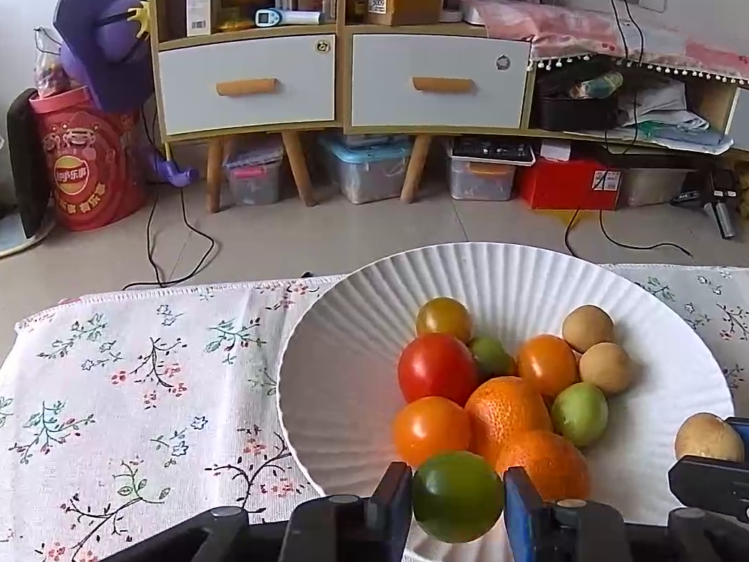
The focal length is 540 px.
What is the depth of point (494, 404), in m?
0.214
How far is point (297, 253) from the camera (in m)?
0.976
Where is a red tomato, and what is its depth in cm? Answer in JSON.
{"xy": [438, 365], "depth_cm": 22.8}
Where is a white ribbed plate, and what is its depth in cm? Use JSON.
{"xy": [337, 395], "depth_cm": 23.2}
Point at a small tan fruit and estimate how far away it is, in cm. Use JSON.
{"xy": [707, 438], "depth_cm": 16.7}
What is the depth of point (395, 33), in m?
0.878
